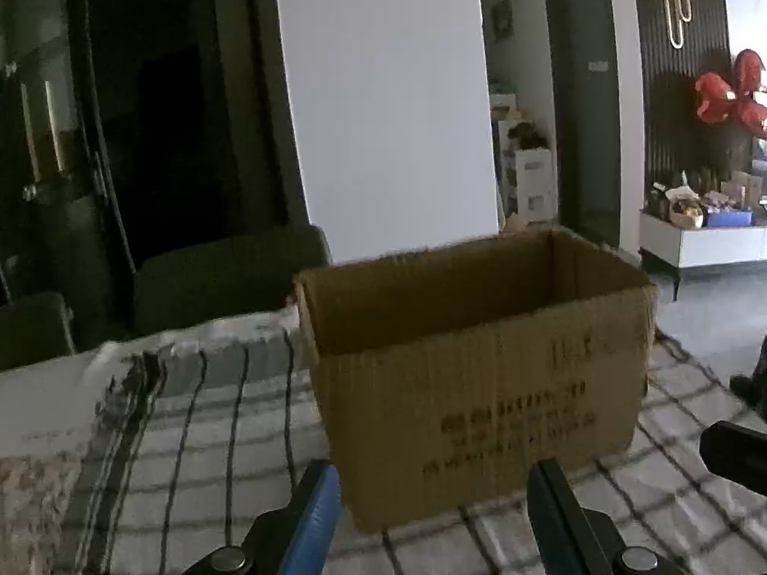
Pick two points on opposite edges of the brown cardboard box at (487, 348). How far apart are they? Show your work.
Physical size ≈ 20.3 cm
Edges: (465, 243), (517, 489)
Size in the image = √((517 - 465)² + (489 - 243)²) = 251 px
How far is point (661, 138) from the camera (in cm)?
216.0
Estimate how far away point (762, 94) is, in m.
2.015
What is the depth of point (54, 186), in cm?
120.8
